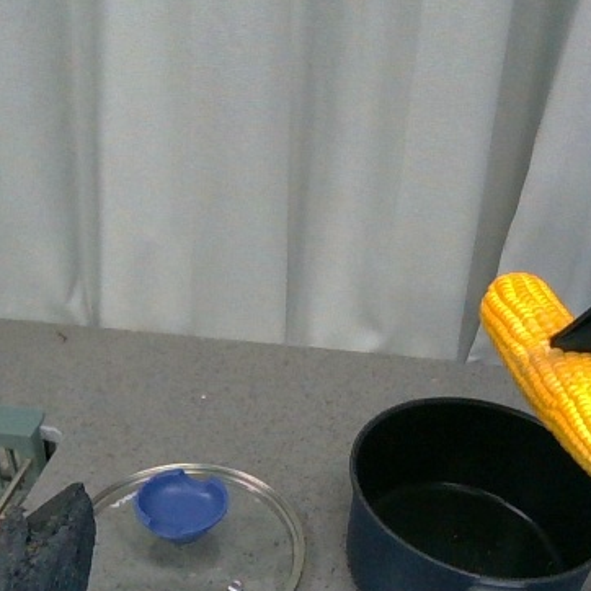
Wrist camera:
To center the gripper on the corn, go left or right?
Right
How far ahead, along the approach direction, is the corn from the gripper fingers in inches? A rough figure will do. Don't use digits.
Eight inches
Say whether the arm needs to shift left or right to align with the pot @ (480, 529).
Right
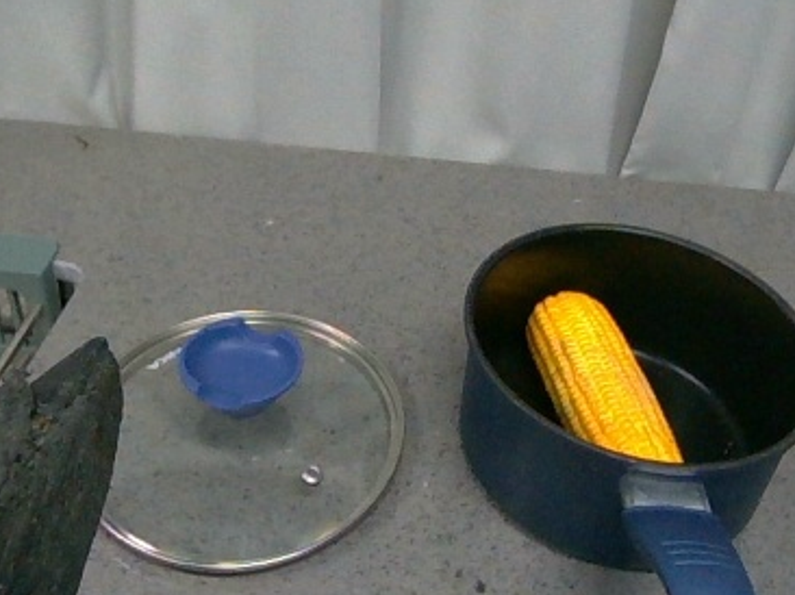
To center the gripper on the pot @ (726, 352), go left or right?
Right
How far ahead, along the approach direction, is the corn from the gripper fingers in inches? A rough figure will do. Don't use digits.
Nine inches
Say whether the arm needs to shift left or right to align with the corn.
Right
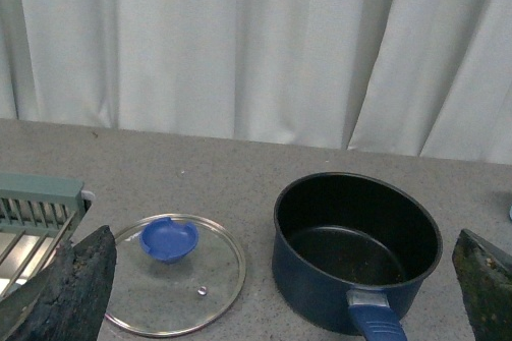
To center the gripper on the pot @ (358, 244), go left or right?
Right
How far ahead, along the approach direction, is the pot from the gripper fingers in inches? A rough figure will do. Don't use digits.
Twelve inches
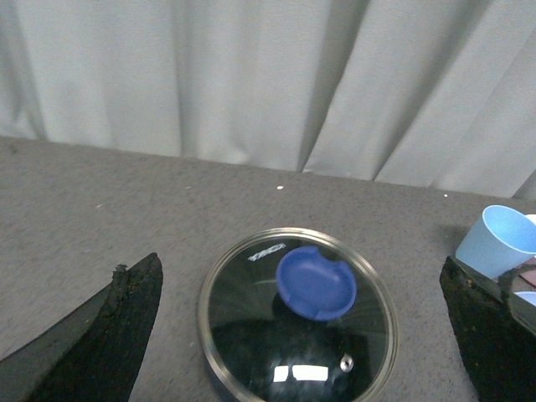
To center the gripper on the blue cup, go left or right?
Right
How far ahead, along the approach direction, is the blue cup from the gripper fingers in inches? A rough figure will do. Don't use digits.
Nine inches
